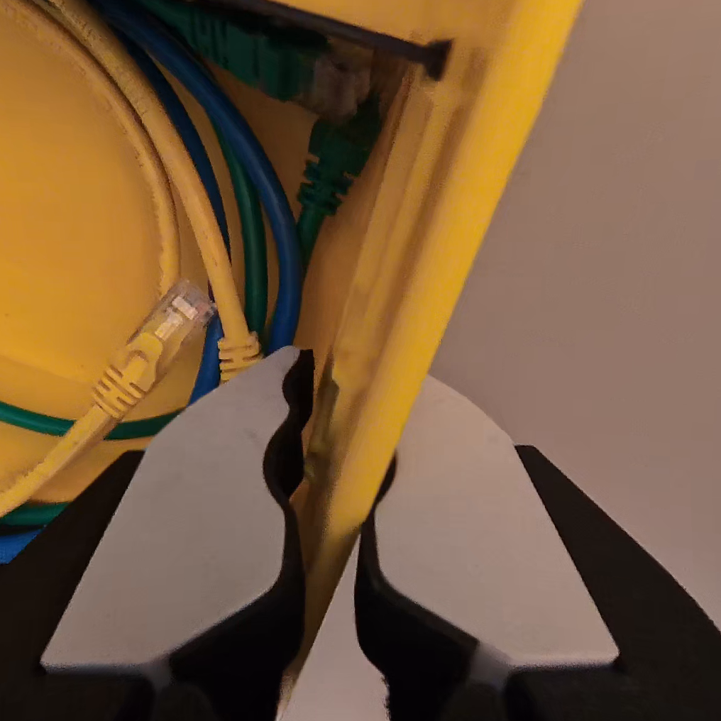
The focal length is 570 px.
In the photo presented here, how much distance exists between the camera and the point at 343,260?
129 millimetres

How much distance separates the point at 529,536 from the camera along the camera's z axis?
0.262 feet

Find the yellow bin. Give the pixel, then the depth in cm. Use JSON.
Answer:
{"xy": [504, 89], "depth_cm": 6.1}

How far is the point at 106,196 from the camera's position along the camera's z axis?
162mm

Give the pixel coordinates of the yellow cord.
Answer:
(128, 376)

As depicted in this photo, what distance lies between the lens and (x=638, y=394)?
0.588 feet

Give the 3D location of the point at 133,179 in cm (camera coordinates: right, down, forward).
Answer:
(-6.3, -5.0, 15.9)

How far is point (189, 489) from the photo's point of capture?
86mm

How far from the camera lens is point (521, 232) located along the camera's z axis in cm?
16.0

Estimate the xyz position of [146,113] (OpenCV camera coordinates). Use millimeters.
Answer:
(-48, -55, 129)

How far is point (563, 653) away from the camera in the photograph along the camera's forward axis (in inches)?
2.54

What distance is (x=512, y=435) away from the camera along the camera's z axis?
19.1 centimetres
